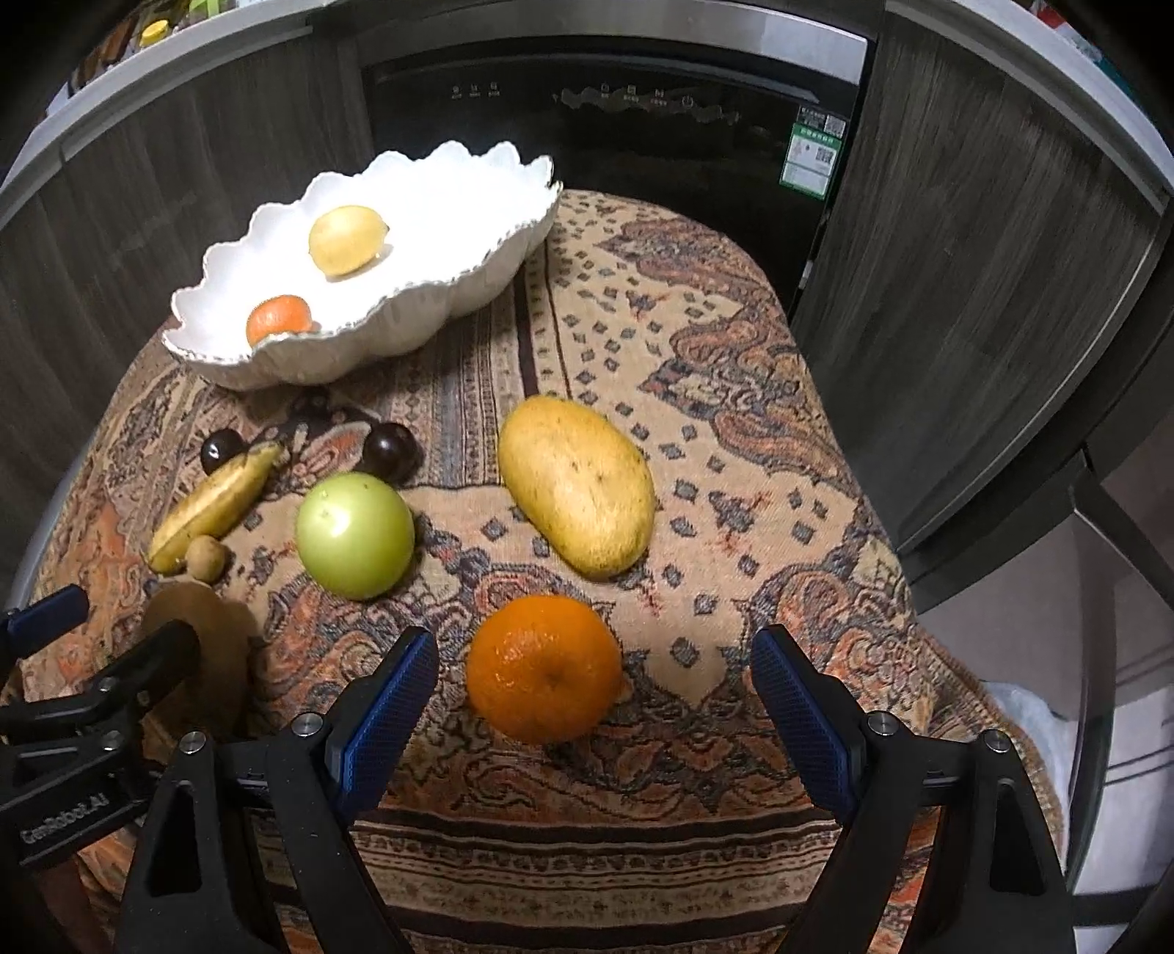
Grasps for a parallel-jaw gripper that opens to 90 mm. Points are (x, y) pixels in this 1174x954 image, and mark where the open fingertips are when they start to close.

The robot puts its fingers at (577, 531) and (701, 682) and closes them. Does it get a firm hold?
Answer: No

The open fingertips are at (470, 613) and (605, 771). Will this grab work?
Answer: Yes

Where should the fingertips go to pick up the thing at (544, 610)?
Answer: [[456, 724], [636, 629]]

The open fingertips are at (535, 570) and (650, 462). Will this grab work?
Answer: Yes

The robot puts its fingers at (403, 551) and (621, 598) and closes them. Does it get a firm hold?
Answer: No

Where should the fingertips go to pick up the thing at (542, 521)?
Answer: [[475, 471], [681, 510]]

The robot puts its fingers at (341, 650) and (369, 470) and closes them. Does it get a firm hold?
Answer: Yes

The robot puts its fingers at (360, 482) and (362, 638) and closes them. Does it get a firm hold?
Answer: Yes

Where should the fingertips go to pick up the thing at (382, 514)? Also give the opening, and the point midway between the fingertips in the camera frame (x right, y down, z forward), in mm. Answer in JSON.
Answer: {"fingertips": [[312, 611], [427, 492]], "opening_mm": 70, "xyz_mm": [-90, 18, 164]}

